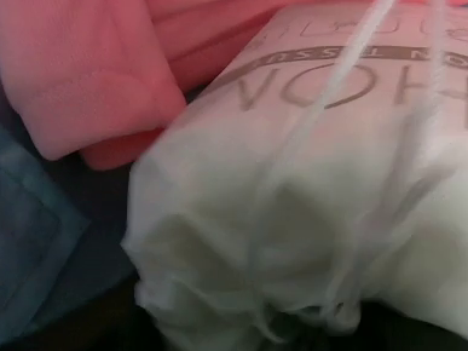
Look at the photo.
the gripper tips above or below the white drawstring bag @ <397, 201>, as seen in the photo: Below.
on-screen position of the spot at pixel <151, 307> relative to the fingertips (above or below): Below.
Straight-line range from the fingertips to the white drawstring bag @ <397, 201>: 77 mm.
